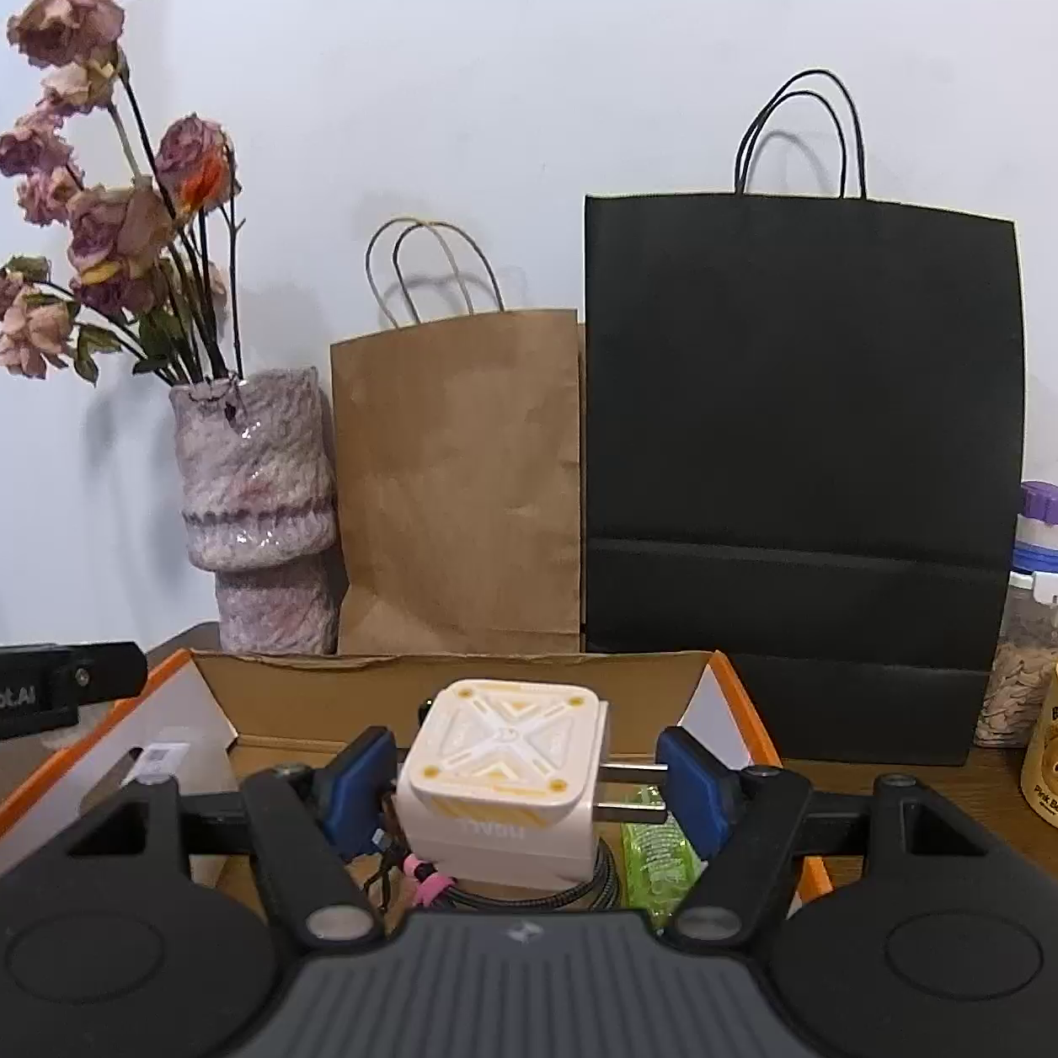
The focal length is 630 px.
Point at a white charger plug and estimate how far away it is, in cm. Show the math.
Position in the image: (504, 771)
Endpoints: (398, 775), (596, 791)
Size in pixels = √((596 − 398)² + (791 − 775)²) = 199 px
Physical size ≈ 3.9 cm
Depth = focal length × physical size / size in pixels = 630 × 3.9 / 199 = 12.3 cm
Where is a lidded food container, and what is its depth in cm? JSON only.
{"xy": [1047, 641], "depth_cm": 28.8}
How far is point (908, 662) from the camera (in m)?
0.314
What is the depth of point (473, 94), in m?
0.381
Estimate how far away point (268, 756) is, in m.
0.368
